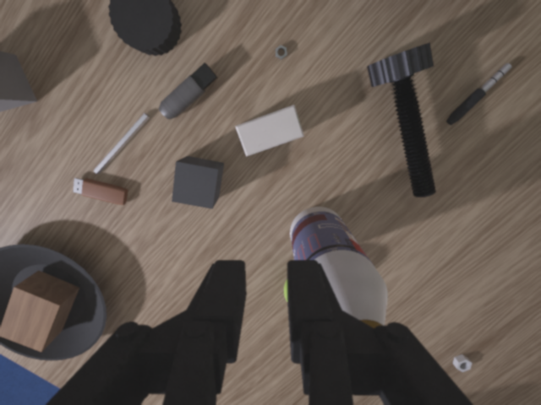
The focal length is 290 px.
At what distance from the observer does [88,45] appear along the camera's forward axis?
0.26m

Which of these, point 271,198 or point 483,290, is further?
point 483,290

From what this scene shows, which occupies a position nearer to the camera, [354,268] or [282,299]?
[354,268]

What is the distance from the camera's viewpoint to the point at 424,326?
13.54 inches

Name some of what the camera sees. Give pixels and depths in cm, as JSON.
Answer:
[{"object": "nut", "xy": [284, 49], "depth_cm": 25.4}, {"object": "bottle", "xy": [341, 263], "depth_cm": 18.8}, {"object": "plug", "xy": [187, 92], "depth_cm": 25.1}, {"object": "cap", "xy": [146, 24], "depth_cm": 23.1}, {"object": "block", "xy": [270, 130], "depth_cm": 24.8}, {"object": "bolt", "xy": [408, 110], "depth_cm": 24.4}]

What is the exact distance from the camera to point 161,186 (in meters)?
0.29

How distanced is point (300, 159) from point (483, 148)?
6.97 inches

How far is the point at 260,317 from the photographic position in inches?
13.35

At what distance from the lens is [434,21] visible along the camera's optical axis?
0.832 feet

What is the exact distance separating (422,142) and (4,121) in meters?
0.38

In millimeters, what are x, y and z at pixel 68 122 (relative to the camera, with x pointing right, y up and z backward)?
(-189, 75, -275)

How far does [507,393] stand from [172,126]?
514 millimetres

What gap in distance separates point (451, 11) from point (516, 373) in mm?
420

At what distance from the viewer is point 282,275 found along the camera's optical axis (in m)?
0.32

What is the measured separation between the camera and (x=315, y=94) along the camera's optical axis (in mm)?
270

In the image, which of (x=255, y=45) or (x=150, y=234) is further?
(x=150, y=234)

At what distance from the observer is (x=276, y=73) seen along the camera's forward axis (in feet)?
0.87

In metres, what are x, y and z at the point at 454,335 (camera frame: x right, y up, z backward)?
(0.217, -0.157, -0.348)
